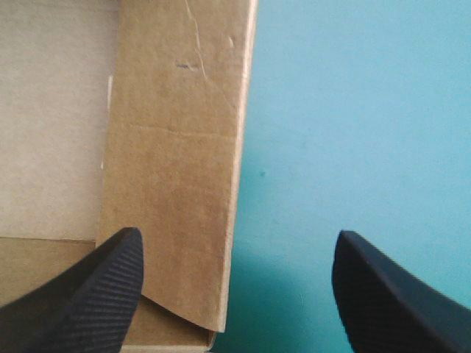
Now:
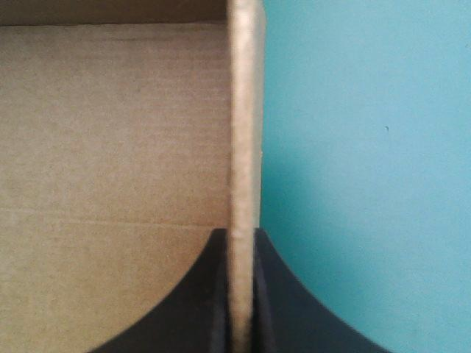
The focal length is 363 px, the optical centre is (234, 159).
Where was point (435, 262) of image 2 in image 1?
[323, 83]
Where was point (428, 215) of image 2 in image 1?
[323, 37]
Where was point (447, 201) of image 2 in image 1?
[341, 24]
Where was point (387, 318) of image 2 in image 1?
[275, 136]
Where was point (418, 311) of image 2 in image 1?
[303, 129]
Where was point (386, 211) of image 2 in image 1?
[285, 32]
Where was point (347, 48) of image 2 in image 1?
out of view
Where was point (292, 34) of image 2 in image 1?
out of view
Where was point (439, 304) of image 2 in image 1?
[322, 121]
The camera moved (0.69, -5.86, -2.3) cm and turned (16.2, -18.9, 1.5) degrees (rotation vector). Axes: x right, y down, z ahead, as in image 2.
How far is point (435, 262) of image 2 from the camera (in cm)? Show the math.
Match in image 1: (323, 83)
Lens distortion: small
Without the rotation = (323, 83) rotated by (-16.2, 18.9, -1.5) degrees = (463, 180)
Parallax in y = 180 - 262 = -82 px
Pixels from centre = 180 - 159 = 21 px
Depth = (focal length · move down - pixels from centre · move ahead) / parallax = (363 · (-5.86) - 21 · (-2.3)) / (-82) = (-2127.18 - (-48.3)) / (-82) = -2078.88 / (-82) = 25.4 cm
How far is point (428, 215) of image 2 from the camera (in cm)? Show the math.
Match in image 1: (323, 37)
Lens distortion: small
Without the rotation = (323, 37) rotated by (-16.2, 18.9, -1.5) degrees = (455, 131)
Parallax in y = 131 - 215 = -84 px
Pixels from centre = 131 - 159 = -28 px
Depth = (focal length · move down - pixels from centre · move ahead) / parallax = (363 · (-5.86) - (-28) · (-2.3)) / (-84) = (-2127.18 - 64.4) / (-84) = -2191.58 / (-84) = 26.1 cm
